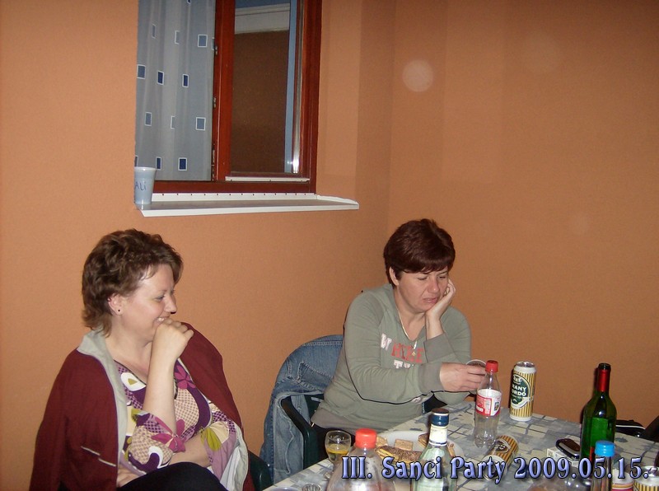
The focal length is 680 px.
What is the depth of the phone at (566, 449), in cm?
179.3
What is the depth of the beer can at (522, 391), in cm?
207.7
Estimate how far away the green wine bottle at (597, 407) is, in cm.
167.8
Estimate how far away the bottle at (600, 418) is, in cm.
167.8
